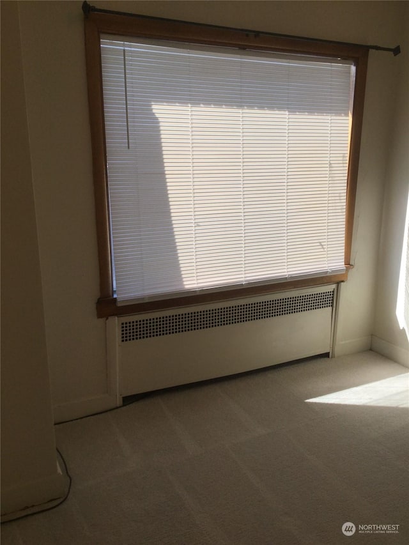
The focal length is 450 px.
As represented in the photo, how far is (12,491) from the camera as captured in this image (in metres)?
1.92

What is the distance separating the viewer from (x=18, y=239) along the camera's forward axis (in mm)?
1756

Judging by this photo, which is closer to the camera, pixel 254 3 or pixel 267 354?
pixel 254 3

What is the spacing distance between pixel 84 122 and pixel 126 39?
0.50m

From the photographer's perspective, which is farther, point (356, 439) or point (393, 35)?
point (393, 35)

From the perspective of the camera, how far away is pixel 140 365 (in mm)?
2805

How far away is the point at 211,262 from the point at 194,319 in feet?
1.24

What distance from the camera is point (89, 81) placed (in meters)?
2.34

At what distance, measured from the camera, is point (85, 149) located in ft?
7.93

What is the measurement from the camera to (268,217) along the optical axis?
3.00 metres

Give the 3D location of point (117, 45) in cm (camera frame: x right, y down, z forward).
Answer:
(-46, -119, 239)

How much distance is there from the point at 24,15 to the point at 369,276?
283cm

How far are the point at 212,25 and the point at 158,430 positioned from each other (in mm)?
2283

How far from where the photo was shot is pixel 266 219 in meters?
2.99

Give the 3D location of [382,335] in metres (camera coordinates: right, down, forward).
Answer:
(1.40, 0.49, 3.57)

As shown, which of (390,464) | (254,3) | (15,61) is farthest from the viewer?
(254,3)

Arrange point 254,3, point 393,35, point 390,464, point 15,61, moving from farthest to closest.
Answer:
point 393,35 → point 254,3 → point 390,464 → point 15,61

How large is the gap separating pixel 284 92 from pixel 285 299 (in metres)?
1.37

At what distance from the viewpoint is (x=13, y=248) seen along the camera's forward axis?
5.76 feet

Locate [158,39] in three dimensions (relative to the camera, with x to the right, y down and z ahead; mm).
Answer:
(-253, -1270, 2477)

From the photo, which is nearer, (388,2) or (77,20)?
(77,20)

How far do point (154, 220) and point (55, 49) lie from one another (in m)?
1.00

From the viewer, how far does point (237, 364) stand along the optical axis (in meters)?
3.12
